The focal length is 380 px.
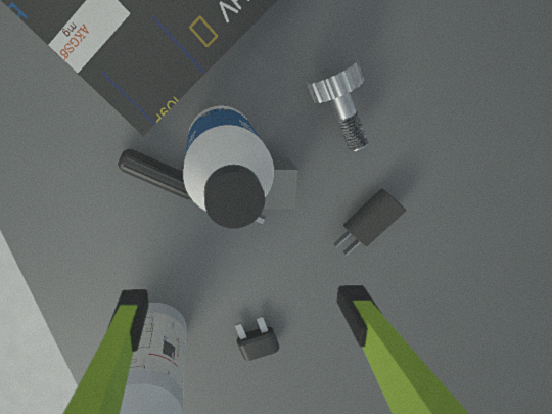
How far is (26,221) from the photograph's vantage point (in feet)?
0.997

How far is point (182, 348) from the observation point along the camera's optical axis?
336mm

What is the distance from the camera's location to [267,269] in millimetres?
367

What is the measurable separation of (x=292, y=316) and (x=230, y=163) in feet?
0.786

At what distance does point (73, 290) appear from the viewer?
0.338 meters

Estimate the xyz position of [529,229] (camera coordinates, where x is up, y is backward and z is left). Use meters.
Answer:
(-0.020, -0.400, -0.229)

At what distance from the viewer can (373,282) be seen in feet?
1.293

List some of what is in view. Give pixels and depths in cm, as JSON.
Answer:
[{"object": "bolt", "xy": [337, 91], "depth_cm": 27.7}, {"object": "plug", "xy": [257, 340], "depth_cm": 37.8}, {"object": "screwdriver", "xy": [157, 174], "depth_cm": 29.3}, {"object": "charger", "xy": [371, 220], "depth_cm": 34.5}, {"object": "bottle", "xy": [227, 167], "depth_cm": 18.9}, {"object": "block", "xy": [282, 185], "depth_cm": 30.1}]

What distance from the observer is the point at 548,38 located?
1.084 ft

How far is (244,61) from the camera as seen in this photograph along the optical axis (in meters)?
0.290

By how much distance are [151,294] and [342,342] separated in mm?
203

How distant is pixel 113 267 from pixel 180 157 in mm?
123

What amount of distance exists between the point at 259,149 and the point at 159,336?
0.654 ft

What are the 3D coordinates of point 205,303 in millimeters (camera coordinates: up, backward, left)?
(-94, -370, 70)

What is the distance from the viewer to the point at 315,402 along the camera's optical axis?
0.445 metres
